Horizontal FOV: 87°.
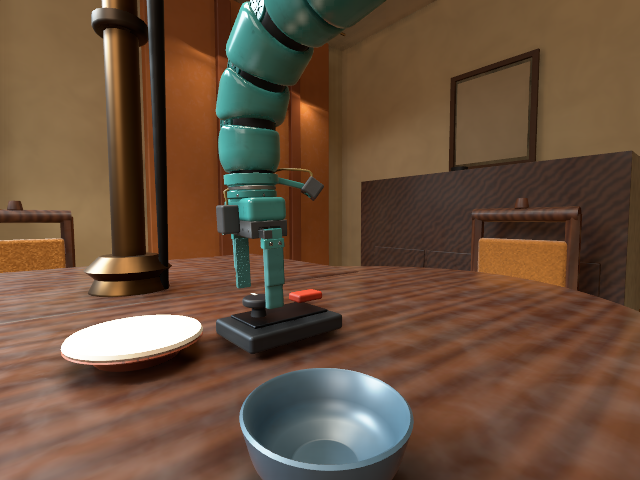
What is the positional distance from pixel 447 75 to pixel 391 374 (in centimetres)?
341.0

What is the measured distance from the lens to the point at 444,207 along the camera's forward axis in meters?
2.086

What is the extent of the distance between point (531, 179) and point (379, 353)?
5.600ft

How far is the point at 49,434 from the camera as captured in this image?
10.15 inches

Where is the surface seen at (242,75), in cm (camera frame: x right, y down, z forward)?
(-8.7, -18.5, 37.9)

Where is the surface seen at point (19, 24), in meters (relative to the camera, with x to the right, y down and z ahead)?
(-1.998, -1.433, 2.235)

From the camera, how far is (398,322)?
1.777 ft

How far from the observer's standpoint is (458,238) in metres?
2.026

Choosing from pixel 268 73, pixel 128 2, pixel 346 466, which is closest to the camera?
pixel 346 466

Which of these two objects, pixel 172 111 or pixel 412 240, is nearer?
pixel 412 240

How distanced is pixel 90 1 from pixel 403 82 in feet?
9.028

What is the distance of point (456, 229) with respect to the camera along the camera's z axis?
6.671ft

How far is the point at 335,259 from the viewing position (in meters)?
4.220

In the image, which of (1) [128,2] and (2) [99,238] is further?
(2) [99,238]

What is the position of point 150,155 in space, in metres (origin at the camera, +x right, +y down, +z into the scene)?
(-1.286, -0.641, 2.551)

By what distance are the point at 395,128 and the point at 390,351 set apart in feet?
11.494

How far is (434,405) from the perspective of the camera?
0.992 feet

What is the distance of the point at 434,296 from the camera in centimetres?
72.8

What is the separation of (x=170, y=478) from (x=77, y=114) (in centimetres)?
299.9

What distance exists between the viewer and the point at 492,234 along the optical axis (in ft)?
6.153

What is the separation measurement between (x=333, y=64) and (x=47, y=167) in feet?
10.245

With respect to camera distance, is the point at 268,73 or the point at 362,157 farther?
the point at 362,157

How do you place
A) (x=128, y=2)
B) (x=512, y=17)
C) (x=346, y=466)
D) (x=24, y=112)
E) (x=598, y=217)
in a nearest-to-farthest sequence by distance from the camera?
1. (x=346, y=466)
2. (x=128, y=2)
3. (x=598, y=217)
4. (x=24, y=112)
5. (x=512, y=17)
